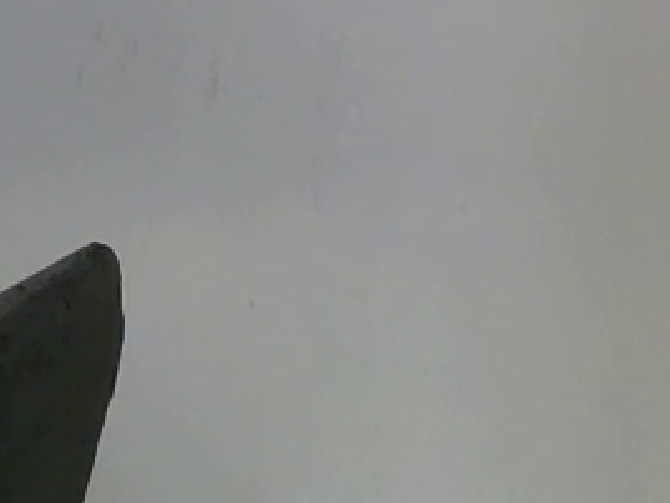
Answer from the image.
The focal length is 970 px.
The picture puts the spot at [325, 499] at a depth of 34.7 cm.
Seen from the camera, the spot at [651, 374] lies at a depth of 37.1 cm.
From the lens, the spot at [230, 165] is about 36.4 cm away.
From the look of it, the spot at [399, 18] is 38.4 cm from the camera.
The spot at [631, 260] lies at roughly 37.9 cm from the camera.
In this image, the depth of the spot at [173, 339] is roughly 35.0 cm.
